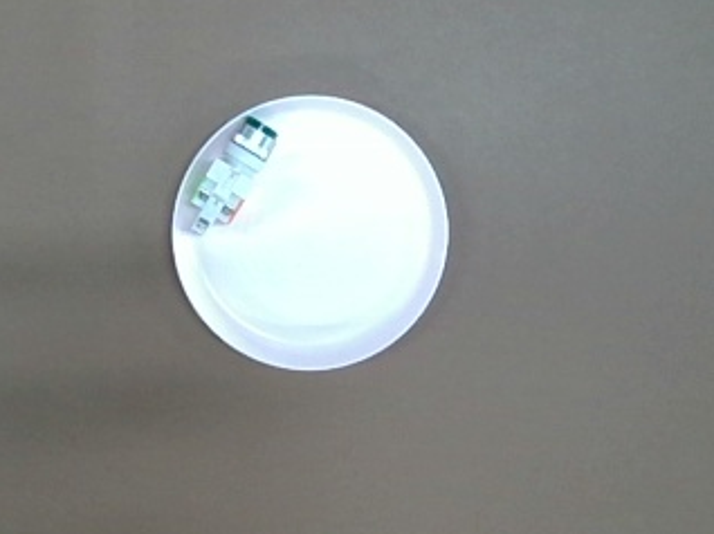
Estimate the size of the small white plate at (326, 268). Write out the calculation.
Real size ≈ 18.3 cm
Edges: (174, 233), (447, 233)
Apparent size = 447 - 174 = 273 px
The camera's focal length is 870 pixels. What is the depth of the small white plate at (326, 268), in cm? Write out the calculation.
Distance from the camera = focal length * real size / apparent size = 870 * 18.3 / 273 = 58.3 cm
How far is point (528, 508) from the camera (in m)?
0.620
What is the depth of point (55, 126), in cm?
59.1
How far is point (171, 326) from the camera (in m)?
0.609
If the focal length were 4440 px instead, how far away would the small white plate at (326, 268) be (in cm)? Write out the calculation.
Distance from the camera = focal length * real size / apparent size = 4440 * 18.3 / 273 = 297.6 cm
